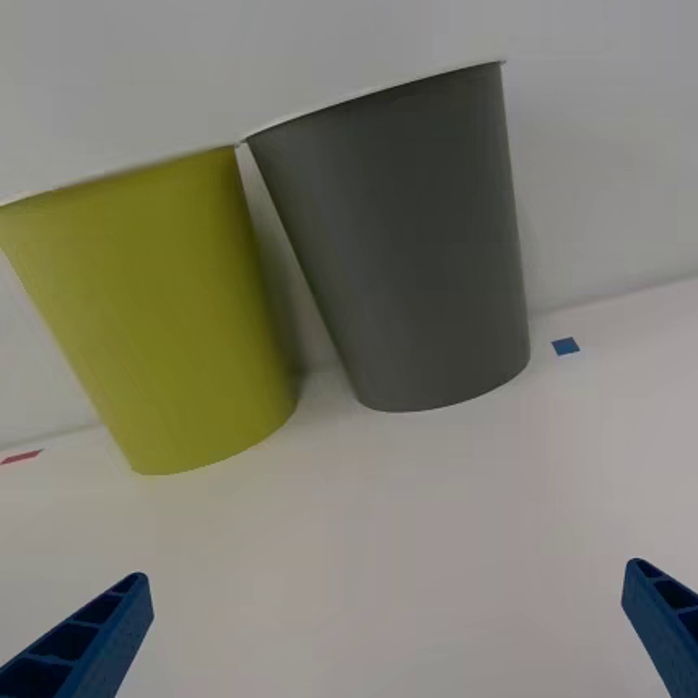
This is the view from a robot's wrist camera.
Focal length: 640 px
How broad is the gray bin located at [407, 251]? No need to be exact.
17cm.

Give an estimate of the distance between the light green bin located at [163, 318] and the gray bin located at [407, 251]. No need to be exact.
19cm.

How far into the scene is the gray bin located at [407, 251], counting from the camera? No need to be exact.
45cm.

